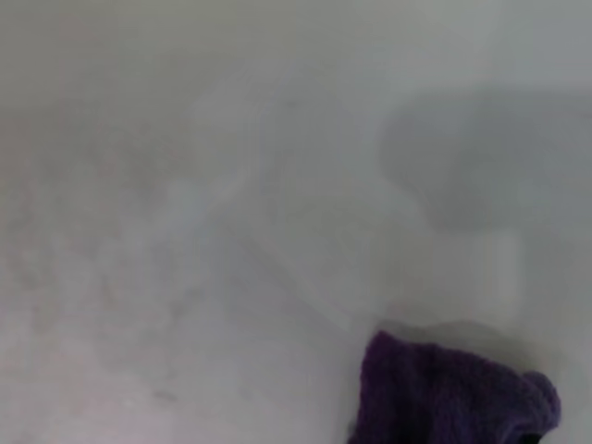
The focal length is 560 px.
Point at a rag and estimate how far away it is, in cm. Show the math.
Location: (453, 393)
Endpoints: (361, 387), (554, 387)
Apparent span = 554 - 361 = 193 px
Actual span ≈ 6.9 cm
Distance from the camera = focal length · actual span / apparent span = 560 · 6.9 / 193 = 20.0 cm
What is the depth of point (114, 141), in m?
0.21
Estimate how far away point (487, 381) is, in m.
0.19
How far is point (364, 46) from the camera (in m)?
0.23
